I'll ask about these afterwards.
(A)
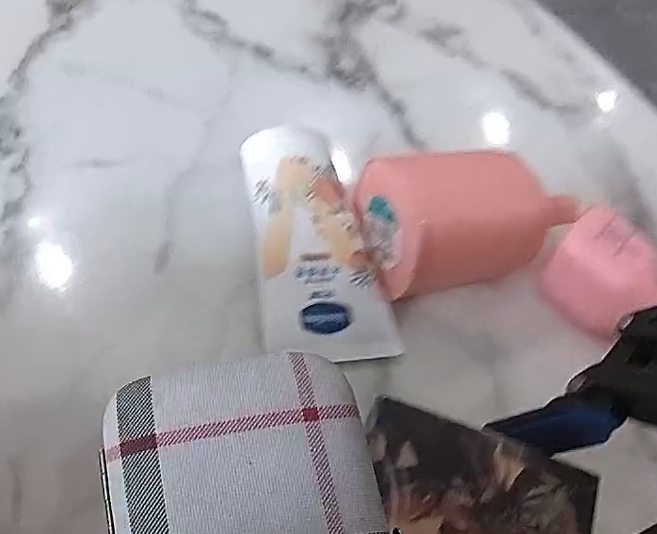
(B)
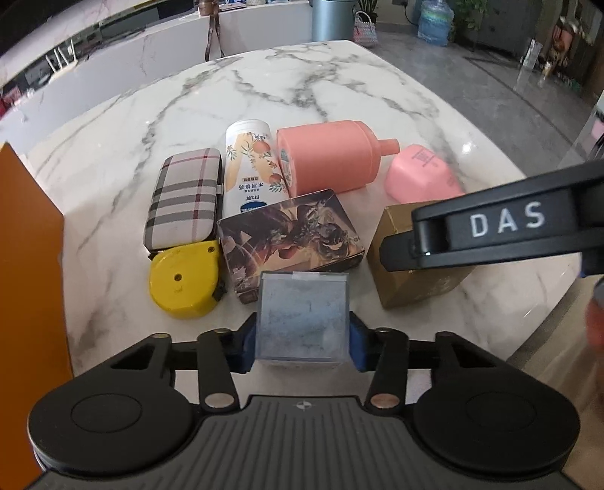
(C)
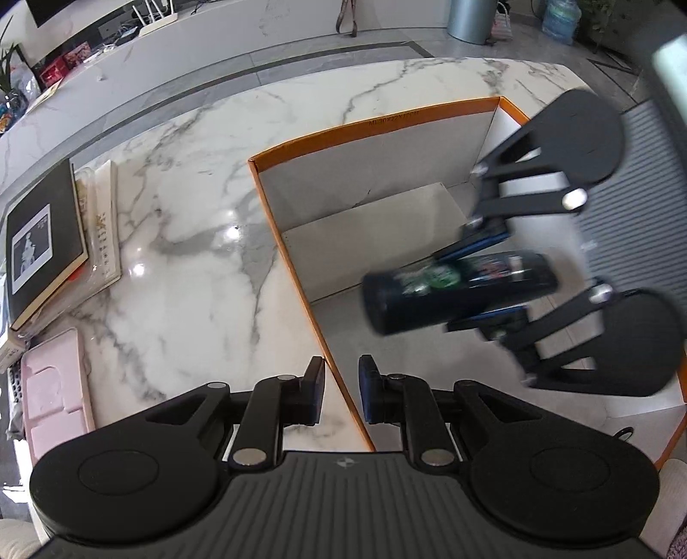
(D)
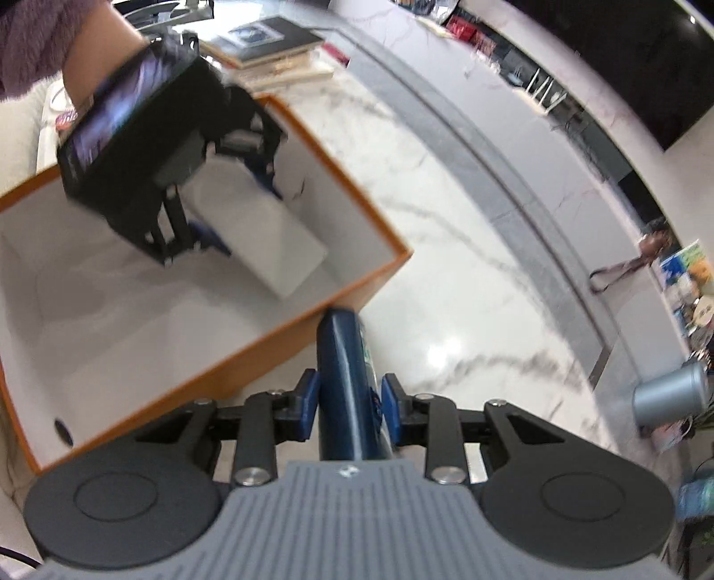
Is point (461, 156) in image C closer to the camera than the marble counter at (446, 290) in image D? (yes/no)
yes
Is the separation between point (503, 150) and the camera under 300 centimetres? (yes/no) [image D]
yes
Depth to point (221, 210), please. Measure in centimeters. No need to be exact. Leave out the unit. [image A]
32
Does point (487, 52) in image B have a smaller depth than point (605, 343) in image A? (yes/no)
no
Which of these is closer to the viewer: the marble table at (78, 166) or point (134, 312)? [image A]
point (134, 312)
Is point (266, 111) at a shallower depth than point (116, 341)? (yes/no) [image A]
no
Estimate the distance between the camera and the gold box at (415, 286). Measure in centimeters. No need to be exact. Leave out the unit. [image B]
15
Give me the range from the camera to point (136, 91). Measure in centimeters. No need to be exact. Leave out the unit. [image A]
37
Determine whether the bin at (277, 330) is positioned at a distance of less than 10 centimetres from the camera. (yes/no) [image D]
no
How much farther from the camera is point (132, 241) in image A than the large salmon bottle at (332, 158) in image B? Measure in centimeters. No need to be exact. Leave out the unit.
11
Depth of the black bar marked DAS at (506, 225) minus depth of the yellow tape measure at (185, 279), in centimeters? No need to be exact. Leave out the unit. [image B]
-12
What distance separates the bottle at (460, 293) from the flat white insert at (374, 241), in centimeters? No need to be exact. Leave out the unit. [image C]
10
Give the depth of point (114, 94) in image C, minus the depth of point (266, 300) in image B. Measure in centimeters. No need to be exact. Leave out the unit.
90
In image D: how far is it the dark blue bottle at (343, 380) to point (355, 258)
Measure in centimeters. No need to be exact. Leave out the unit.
17
